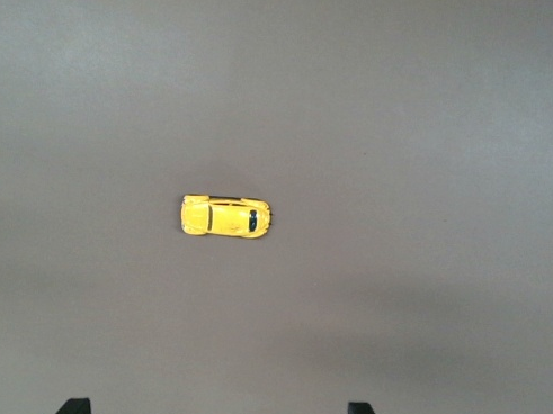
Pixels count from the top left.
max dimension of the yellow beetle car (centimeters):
10.4
